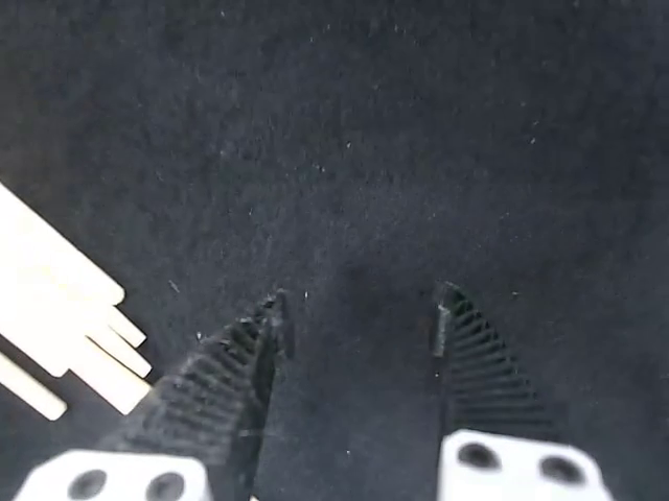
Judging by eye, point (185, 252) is 148 millimeters from the camera.
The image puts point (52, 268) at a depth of 144 millimeters.
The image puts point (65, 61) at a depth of 139 millimeters.
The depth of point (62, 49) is 138 millimeters.
